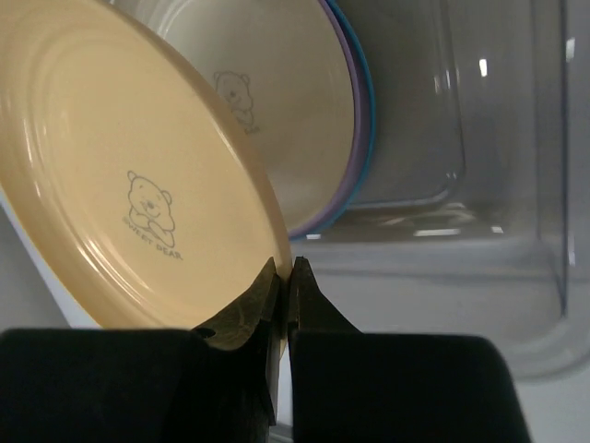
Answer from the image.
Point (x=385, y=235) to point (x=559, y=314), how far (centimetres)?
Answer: About 12.6 cm.
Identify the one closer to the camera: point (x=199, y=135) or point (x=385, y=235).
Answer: It's point (x=199, y=135).
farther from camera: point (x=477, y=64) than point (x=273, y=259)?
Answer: yes
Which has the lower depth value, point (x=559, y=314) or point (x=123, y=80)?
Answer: Point (x=123, y=80), by the look of it.
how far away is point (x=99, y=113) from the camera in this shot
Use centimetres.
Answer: 15.7 cm from the camera.
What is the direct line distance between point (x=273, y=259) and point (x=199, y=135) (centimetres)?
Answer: That's roughly 5.5 cm.
